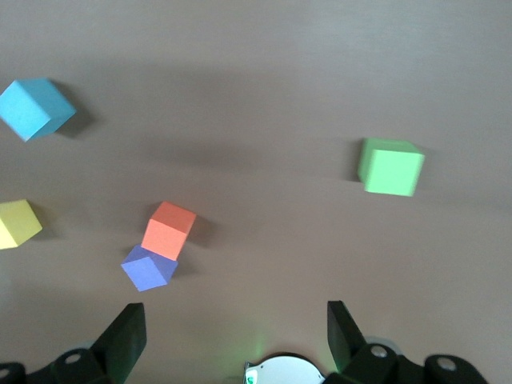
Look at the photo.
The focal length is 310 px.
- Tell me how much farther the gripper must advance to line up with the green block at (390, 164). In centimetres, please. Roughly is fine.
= 25
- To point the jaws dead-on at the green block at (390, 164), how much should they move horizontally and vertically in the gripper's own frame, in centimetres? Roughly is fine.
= right 19 and up 7
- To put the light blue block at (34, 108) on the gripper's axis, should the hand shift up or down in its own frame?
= up
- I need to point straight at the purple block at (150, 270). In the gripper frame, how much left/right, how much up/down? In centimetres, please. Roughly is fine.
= left 17 and down 11
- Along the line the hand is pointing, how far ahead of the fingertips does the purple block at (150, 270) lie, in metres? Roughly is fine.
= 0.35
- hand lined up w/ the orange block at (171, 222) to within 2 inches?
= No.
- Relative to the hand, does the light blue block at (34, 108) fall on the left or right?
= left
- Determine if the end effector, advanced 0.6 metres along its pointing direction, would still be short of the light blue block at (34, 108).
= No.
